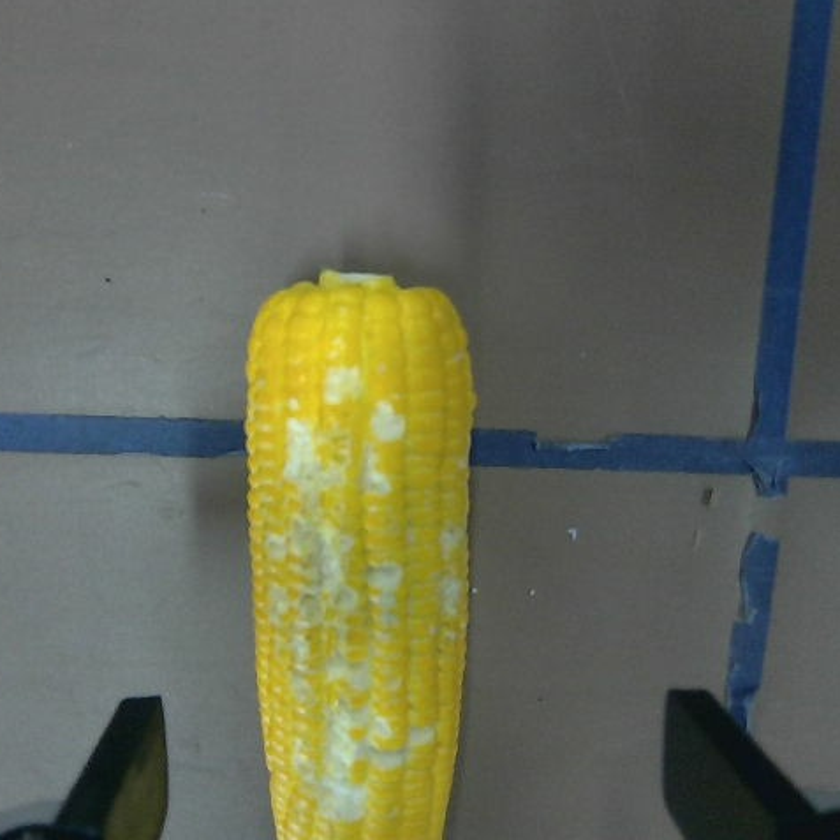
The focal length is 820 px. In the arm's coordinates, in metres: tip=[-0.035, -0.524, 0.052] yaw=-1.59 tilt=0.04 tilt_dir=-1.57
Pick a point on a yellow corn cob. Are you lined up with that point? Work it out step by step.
Yellow corn cob: pixel (358, 368)
Going straight down, the gripper lands at: (401, 688)
Offset right in the image ≈ -0.007 m
Offset up in the image ≈ 0.067 m
Image right, in the arm's axes = (cos(yaw), sin(yaw)) = (cos(-1.59), sin(-1.59)) = (-0.019, -1.000)
Image up, in the arm's axes = (-sin(yaw), cos(yaw)) = (1.000, -0.019)
Move = offset right · image right + offset up · image up = -0.007 · (-0.019, -1.000) + 0.067 · (1.000, -0.019) = (0.067, 0.006) m
Target = tip + move = (-0.035, -0.524) + (0.067, 0.006) = (0.032, -0.518) m
Length of the move = √(0.067² + 0.006²) = 0.067 m
Lined up (within 0.02 m)? 0.067 ≥ 0.02, so no
